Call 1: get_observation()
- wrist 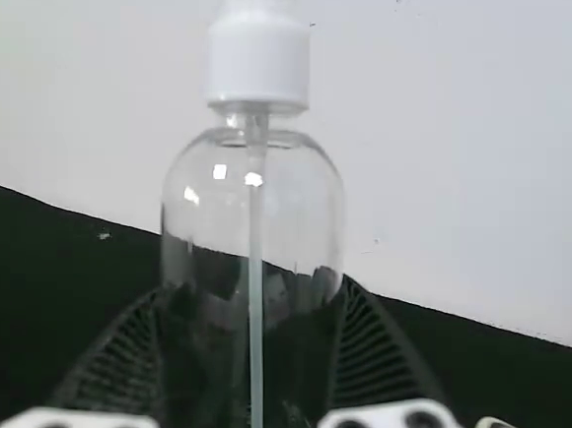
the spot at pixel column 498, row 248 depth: 237 mm
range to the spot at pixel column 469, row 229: 241 mm
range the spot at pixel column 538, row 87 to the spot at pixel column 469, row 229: 76 mm
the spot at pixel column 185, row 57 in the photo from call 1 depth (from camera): 289 mm
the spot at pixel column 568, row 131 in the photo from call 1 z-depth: 219 mm
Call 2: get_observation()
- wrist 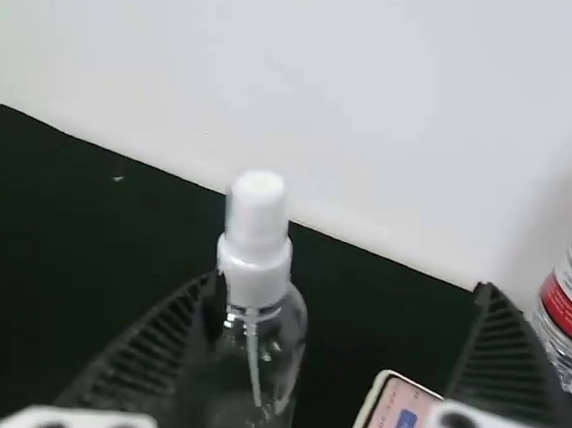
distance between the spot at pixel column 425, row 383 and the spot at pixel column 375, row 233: 117 mm
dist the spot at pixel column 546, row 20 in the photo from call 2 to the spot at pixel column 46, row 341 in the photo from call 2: 303 mm
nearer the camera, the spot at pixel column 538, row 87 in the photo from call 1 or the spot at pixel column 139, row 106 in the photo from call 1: the spot at pixel column 538, row 87 in the photo from call 1
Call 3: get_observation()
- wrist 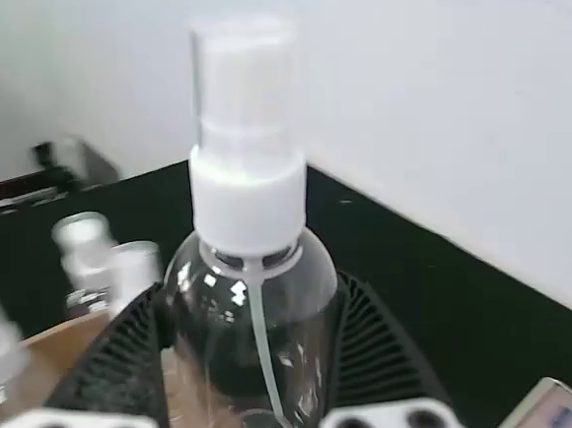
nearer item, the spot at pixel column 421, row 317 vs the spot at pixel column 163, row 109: the spot at pixel column 421, row 317
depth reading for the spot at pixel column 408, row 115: 452 mm
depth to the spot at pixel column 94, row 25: 808 mm
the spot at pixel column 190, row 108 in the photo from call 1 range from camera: 294 mm
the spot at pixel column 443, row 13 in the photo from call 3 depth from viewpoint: 395 mm
